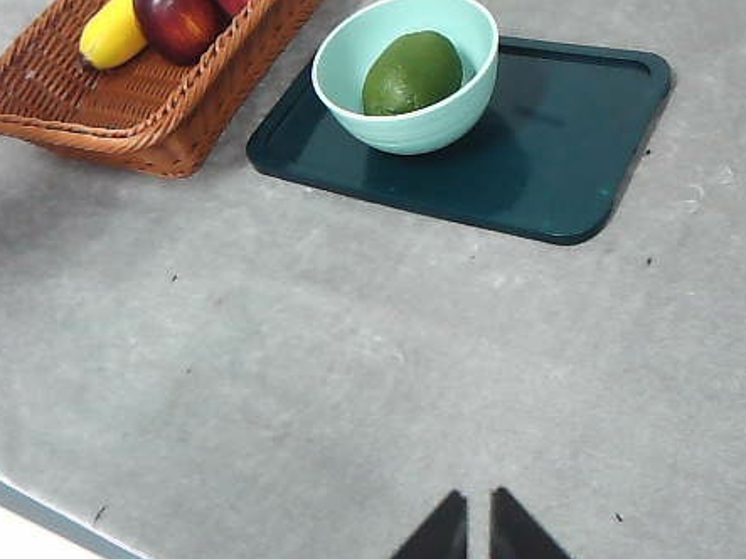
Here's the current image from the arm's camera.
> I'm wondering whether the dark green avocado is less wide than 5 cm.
No
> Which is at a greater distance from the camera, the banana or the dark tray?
The banana
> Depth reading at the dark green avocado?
About 46.3 cm
